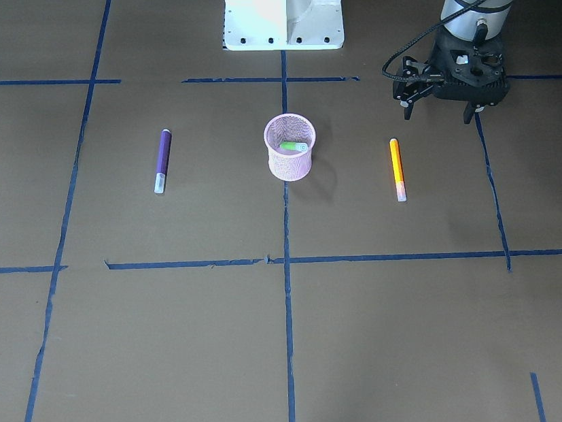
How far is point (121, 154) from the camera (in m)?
0.908
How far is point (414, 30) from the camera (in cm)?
106.7
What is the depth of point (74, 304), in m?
0.787
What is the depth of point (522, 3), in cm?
112.2
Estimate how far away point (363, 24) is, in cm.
107.0
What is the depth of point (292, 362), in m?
0.764
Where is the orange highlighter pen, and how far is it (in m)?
(399, 173), 0.914 m
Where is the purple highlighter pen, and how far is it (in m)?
(165, 139), 0.917 m
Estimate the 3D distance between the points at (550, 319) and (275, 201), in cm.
52.8
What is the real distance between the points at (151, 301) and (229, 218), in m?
0.196
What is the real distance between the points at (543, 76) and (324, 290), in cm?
68.3
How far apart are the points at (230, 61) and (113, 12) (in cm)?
29.7
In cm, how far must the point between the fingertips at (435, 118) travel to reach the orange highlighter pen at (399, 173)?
20.2
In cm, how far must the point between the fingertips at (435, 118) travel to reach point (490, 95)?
18.2
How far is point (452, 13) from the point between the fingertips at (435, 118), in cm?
20.3
